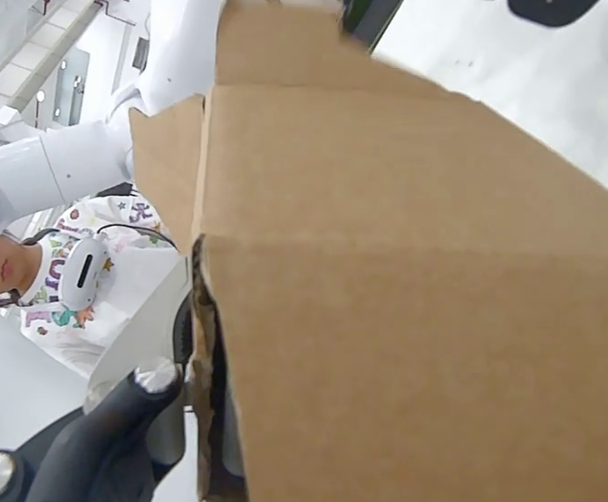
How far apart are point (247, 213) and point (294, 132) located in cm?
3.3

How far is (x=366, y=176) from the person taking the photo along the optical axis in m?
0.08

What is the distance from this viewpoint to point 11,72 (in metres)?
4.93

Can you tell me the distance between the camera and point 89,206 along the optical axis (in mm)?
946

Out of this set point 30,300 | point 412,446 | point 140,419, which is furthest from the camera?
point 30,300

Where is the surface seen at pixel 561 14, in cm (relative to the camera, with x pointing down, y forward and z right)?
(-10.3, 19.5, 11.1)

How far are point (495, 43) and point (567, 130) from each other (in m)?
0.13

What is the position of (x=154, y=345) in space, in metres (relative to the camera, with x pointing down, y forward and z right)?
(0.020, 0.091, -0.032)

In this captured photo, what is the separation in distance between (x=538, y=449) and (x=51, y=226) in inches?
41.60

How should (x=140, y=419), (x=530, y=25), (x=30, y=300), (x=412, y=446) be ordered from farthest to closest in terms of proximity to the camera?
(x=30, y=300) > (x=530, y=25) > (x=140, y=419) > (x=412, y=446)

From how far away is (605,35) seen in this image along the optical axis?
29.0 centimetres

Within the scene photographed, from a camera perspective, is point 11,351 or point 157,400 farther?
point 11,351

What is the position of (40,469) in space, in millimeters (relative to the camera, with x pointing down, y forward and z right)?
(35, 63, -42)

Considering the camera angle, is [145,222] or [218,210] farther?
[145,222]

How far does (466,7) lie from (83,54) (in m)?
6.19

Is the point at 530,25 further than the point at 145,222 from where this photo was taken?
No

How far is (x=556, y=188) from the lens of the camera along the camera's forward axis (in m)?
0.08

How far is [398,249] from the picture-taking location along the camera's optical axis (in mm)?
64

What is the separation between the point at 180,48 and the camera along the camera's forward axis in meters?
0.35

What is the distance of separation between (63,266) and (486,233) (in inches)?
36.07

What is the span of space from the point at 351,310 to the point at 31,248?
0.98 metres

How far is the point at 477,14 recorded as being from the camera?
1.363 feet

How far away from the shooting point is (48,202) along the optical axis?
0.47 m
